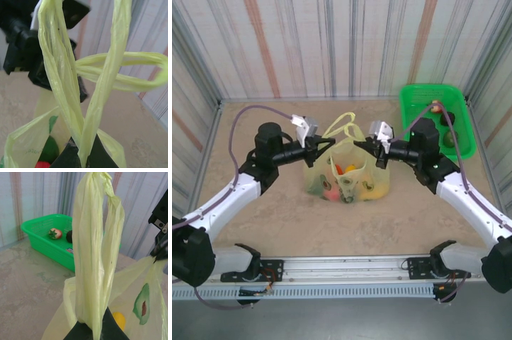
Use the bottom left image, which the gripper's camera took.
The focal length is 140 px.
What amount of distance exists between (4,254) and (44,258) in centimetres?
14.8

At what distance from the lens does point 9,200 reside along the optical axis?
0.529 metres

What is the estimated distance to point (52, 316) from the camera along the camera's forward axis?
0.374 meters

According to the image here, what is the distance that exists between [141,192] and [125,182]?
8.7 cm

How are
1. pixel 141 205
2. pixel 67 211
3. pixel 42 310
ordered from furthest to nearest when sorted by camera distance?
pixel 67 211, pixel 141 205, pixel 42 310

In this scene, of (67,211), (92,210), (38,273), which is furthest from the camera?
(67,211)

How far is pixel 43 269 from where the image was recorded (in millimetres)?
506

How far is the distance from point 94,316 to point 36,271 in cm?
45.5

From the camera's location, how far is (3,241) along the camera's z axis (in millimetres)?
586

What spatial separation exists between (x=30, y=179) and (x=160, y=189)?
0.548m

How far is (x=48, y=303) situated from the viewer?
0.401 m

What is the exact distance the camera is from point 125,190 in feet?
2.066

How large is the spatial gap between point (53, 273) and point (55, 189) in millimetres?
463

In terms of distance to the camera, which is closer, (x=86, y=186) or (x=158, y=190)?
(x=86, y=186)

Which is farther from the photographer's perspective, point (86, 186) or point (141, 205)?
point (141, 205)

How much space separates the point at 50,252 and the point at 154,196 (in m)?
0.511

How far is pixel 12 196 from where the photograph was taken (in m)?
0.534

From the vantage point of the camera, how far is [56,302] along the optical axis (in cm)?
40.7

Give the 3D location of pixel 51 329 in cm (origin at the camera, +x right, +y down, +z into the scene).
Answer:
(-8.0, 18.2, 34.3)

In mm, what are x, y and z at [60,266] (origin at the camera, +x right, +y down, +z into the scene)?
(-89, 40, 538)

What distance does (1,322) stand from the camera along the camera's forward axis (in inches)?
13.31

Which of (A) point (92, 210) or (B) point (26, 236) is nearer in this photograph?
(A) point (92, 210)

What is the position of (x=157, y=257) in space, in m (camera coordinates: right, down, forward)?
(0.065, 0.002, 0.117)
